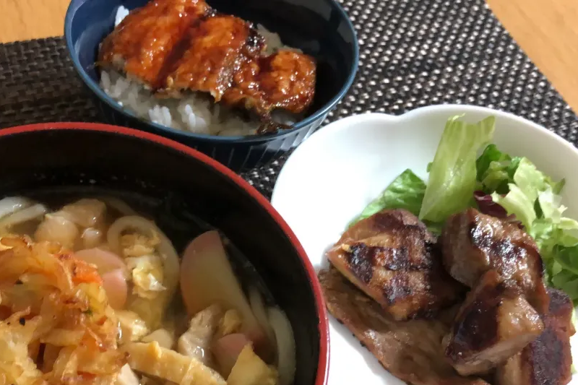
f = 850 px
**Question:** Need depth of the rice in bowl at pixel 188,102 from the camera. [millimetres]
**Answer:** 345 mm

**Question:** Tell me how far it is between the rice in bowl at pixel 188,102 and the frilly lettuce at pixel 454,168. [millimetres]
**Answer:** 116 mm

